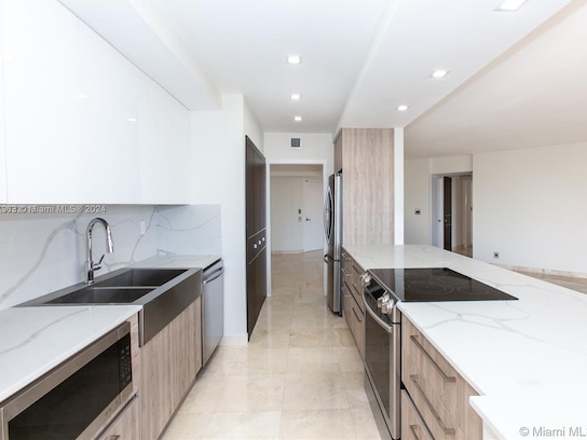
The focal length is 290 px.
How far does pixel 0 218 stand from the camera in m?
1.41

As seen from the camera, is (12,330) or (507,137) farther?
(507,137)

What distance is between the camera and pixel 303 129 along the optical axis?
428 cm

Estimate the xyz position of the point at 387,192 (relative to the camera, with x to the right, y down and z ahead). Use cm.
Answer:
(117, -34, 353)

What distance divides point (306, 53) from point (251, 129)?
4.81 feet

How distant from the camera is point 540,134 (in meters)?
4.50

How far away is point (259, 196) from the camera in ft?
12.1

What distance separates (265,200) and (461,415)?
3616mm

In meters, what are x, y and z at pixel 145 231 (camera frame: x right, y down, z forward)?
(-1.30, 0.10, 2.69)

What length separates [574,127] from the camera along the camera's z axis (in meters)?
4.11

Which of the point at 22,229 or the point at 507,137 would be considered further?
the point at 507,137

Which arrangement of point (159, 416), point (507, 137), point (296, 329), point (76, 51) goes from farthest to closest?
point (507, 137), point (296, 329), point (159, 416), point (76, 51)

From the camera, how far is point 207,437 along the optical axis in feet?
5.87

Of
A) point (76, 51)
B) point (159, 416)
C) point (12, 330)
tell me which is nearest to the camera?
point (12, 330)

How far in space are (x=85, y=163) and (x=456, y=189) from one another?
29.8 feet

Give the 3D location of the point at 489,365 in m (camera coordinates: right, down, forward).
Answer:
(0.55, 0.41, 0.79)

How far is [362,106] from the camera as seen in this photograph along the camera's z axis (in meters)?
2.73

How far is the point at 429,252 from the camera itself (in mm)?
2743

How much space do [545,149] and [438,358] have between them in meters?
6.37

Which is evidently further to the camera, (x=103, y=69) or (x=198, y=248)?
(x=198, y=248)

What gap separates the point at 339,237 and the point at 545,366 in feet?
9.27

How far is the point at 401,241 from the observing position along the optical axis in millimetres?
3496

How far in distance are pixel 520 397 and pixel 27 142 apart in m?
1.70
